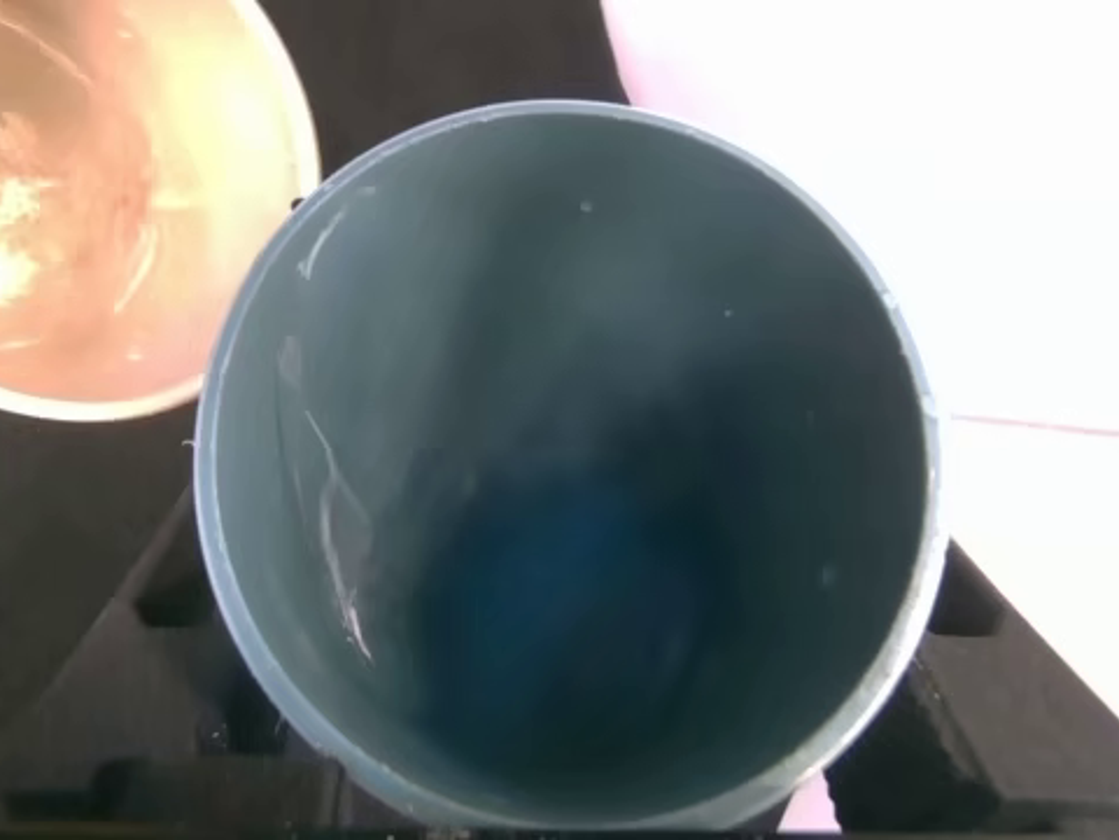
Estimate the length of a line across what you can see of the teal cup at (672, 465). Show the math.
Physical size ≈ 7.1 cm
Edge pixels: (194, 465), (938, 465)
Size in pixels = 938 − 194 = 744 px
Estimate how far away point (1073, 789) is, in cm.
6.4
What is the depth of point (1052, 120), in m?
0.347
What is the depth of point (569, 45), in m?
0.334
